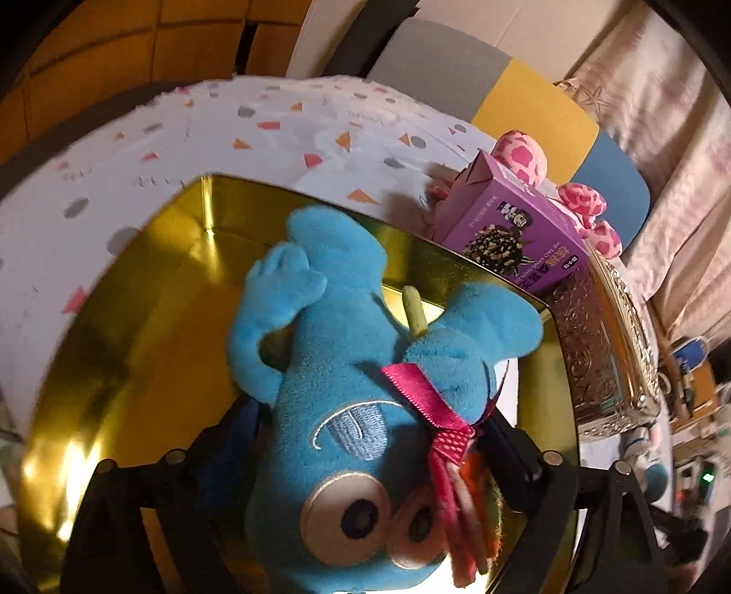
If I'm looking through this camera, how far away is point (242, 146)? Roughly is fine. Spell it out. twenty-five centimetres
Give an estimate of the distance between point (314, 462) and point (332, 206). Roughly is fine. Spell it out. fourteen centimetres
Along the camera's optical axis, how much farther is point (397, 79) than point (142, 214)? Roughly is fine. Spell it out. forty-eight centimetres
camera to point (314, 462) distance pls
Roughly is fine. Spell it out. eight centimetres
